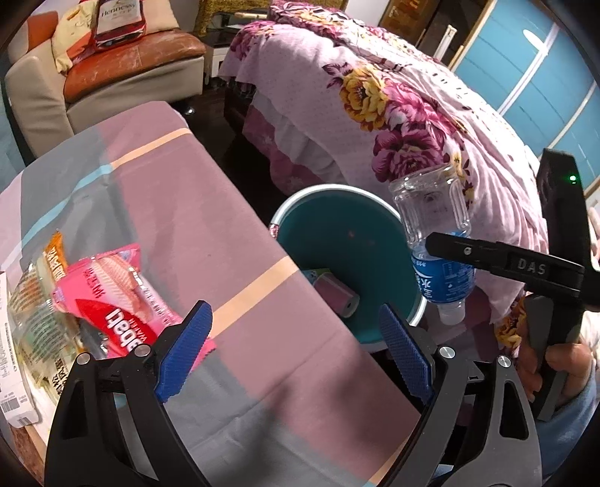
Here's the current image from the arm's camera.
### What's the z-distance of the surface at (327, 164) from the camera? Tell me briefly.
Roughly 18.4 inches from the viewpoint.

### Could you estimate how far the surface at (278, 339) is from the camera? Tell me briefly.
Maybe 6.4 inches.

### Distance of the surface at (277, 412) from the lens? Tell me briefly.
About 5.3 inches from the camera.

